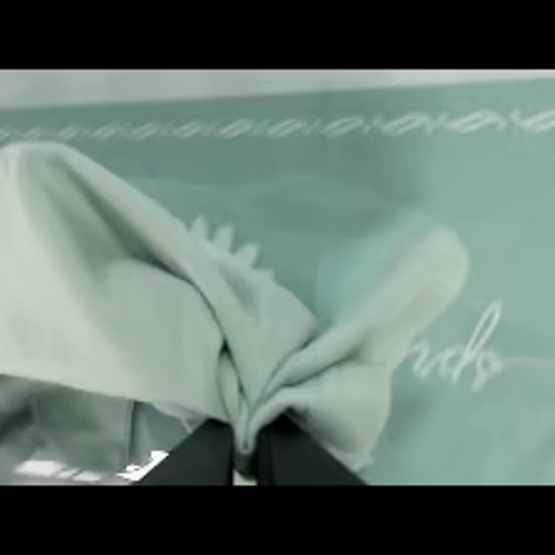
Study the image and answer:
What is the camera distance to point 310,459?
0.145 m

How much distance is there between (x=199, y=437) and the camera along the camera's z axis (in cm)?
16.0

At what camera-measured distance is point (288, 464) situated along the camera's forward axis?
14.4 cm
